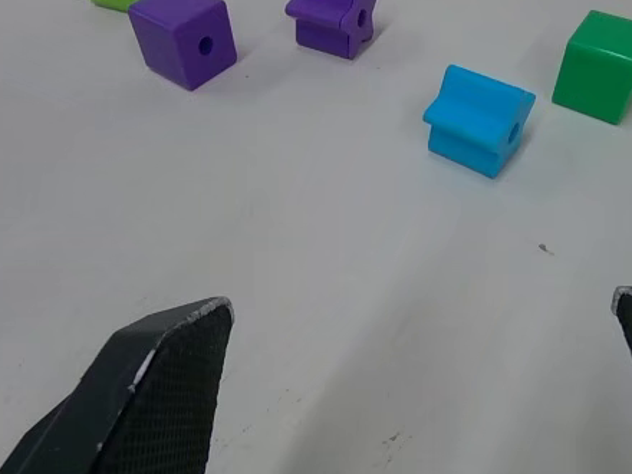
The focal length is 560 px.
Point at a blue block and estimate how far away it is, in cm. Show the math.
Position in the image: (477, 115)
Edge pixels: (434, 101), (521, 139)
Size in the image = √((521 − 434)² + (139 − 101)²) = 95 px
Actual size ≈ 3.5 cm
Depth = focal length × actual size / size in the image = 560 × 3.5 / 95 = 20.6 cm
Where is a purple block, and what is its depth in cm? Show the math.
Position in the image: (180, 23)
Edge pixels: (144, 56), (227, 12)
Size in the image = √((227 − 144)² + (56 − 12)²) = 94 px
Actual size ≈ 4.0 cm
Depth = focal length × actual size / size in the image = 560 × 4.0 / 94 = 23.8 cm
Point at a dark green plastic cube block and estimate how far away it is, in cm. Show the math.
Position in the image: (608, 50)
Edge pixels: (585, 114), (621, 19)
Size in the image = √((621 − 585)² + (114 − 19)²) = 102 px
Actual size ≈ 3.9 cm
Depth = focal length × actual size / size in the image = 560 × 3.9 / 102 = 21.4 cm
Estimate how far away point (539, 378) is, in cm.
15.4
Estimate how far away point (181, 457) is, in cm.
7.7
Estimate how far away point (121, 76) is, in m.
0.245
